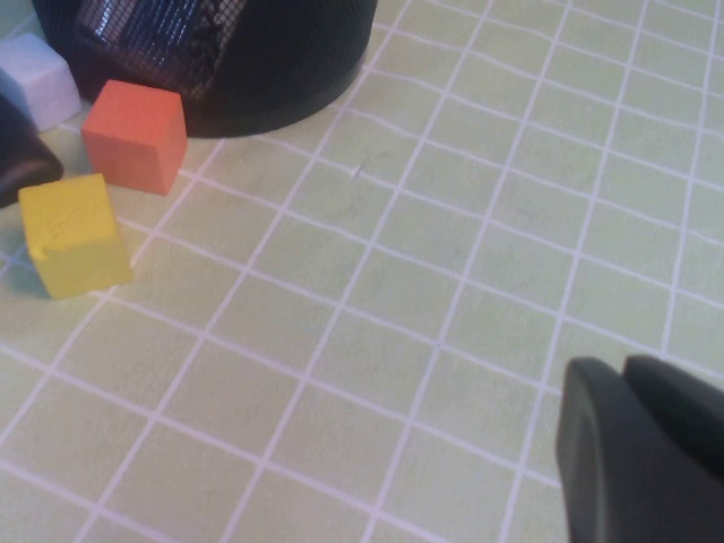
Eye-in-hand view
Input: Give me the depth of the spot at pixel (204,232). I need it in mm. Return JSON.
Output: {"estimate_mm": 328}
Input: Depth comparison between the spot at pixel (205,481) and the spot at pixel (610,354): which is farther? Return JSON.
Output: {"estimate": "spot at pixel (610,354)"}
Input: Check whether the distance from the camera to the spot at pixel (54,217) exceeds 470 millimeters. Return JSON.
Output: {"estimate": false}
Input: Judging from the image, how far is the spot at pixel (402,273) from the spot at pixel (205,481)? I need it in mm. Return JSON.
Output: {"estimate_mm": 129}
Input: For this image, is the spot at pixel (129,293) less than 600 millimeters away from the camera? Return JSON.
Output: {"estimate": true}
Input: What's the depth to the spot at pixel (402,273)? I need it in mm. Return JSON.
Output: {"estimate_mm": 326}
Input: Between the spot at pixel (204,232) and the spot at pixel (54,217), what's the distance? I need it in mm. Return JSON.
Output: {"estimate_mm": 68}
